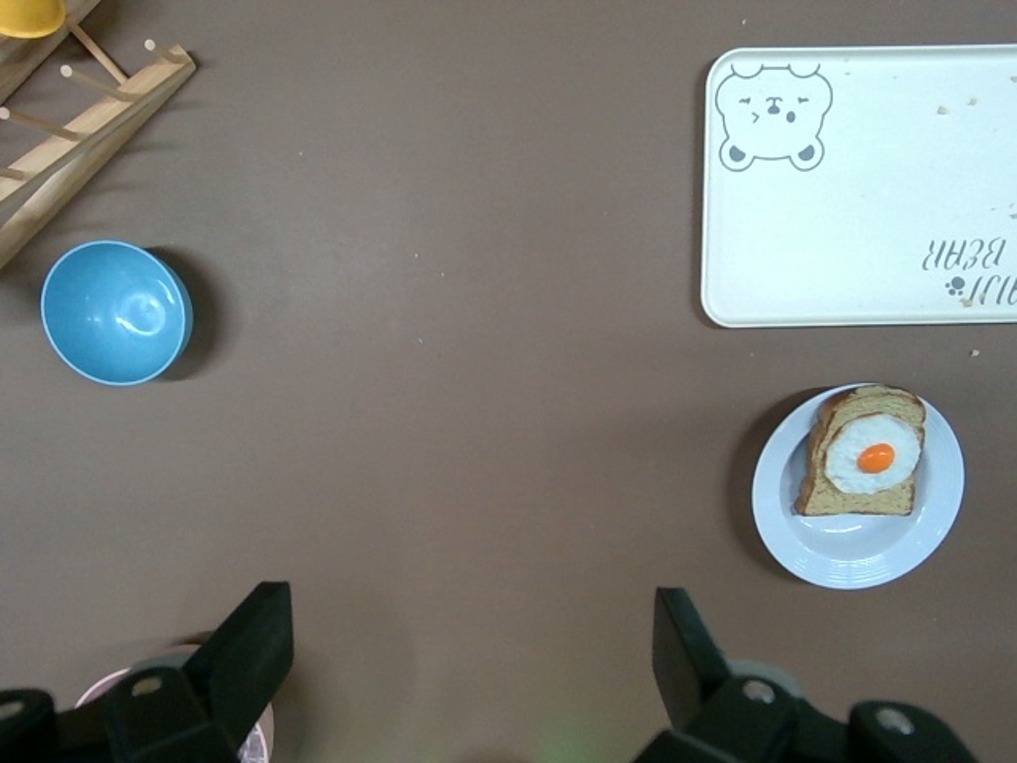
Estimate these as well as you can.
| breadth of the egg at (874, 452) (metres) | 0.093 |
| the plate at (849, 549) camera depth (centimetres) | 65.3 |
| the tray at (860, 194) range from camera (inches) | 24.3 |
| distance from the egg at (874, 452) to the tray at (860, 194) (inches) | 10.2 |
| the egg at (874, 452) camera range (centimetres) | 60.5 |
